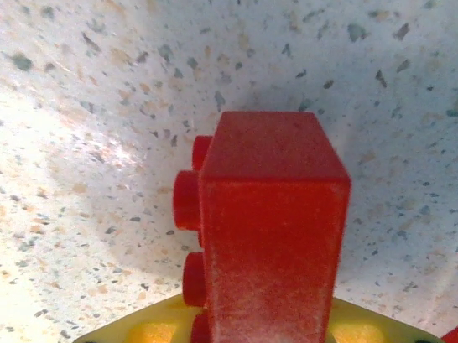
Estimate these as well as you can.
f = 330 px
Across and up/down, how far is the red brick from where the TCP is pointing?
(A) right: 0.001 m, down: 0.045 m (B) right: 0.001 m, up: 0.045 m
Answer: (B) right: 0.001 m, up: 0.045 m
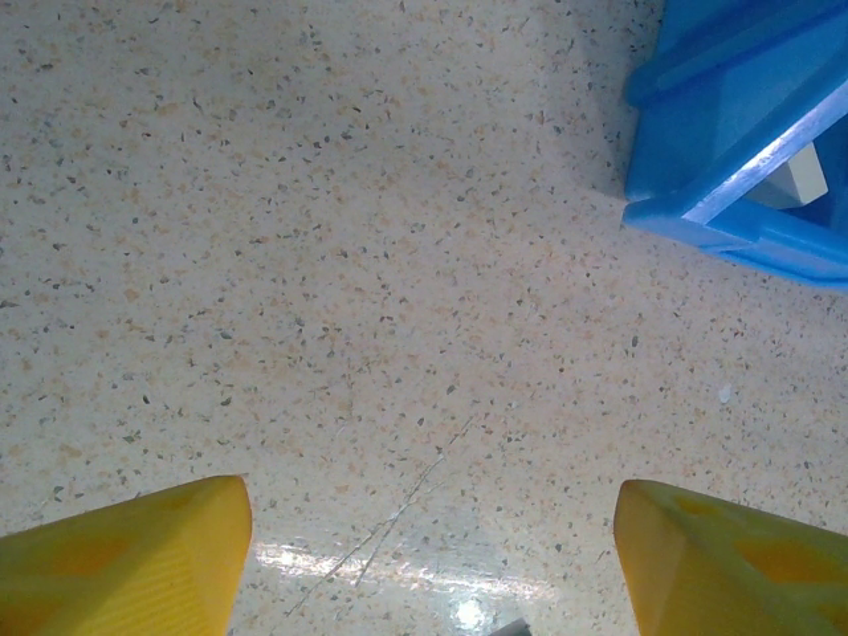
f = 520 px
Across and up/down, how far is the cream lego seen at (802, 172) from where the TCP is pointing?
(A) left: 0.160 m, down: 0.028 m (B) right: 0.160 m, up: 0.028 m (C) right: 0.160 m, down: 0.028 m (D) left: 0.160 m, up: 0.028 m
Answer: (B) right: 0.160 m, up: 0.028 m
